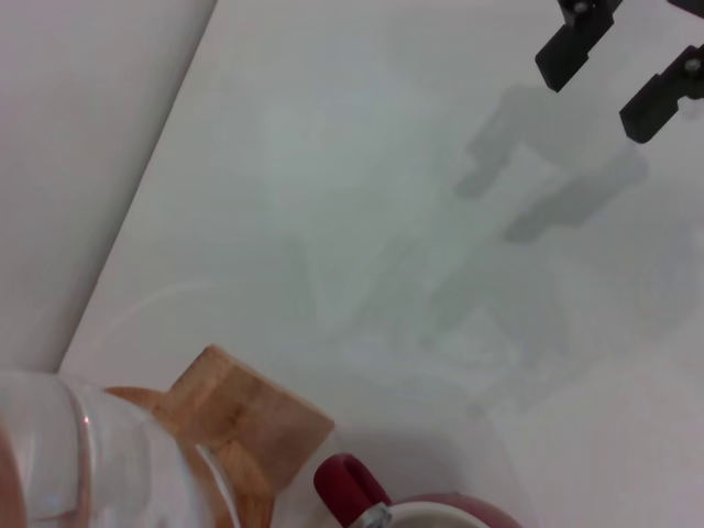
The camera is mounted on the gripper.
From the point at (165, 315) to the stand at (238, 414) it is 18 centimetres.
The stand at (238, 414) has a depth from the camera of 25 centimetres.
Behind the point at (448, 244), at a greater camera distance, sits the point at (378, 34), by 7 centimetres.
Comparing how far the point at (165, 315) and the point at (504, 381) are from the camera, the farther is the point at (165, 315).
The distance between the lens and the point at (158, 138) is 48 centimetres.
From the lens, the point at (40, 278) is about 41 centimetres away.
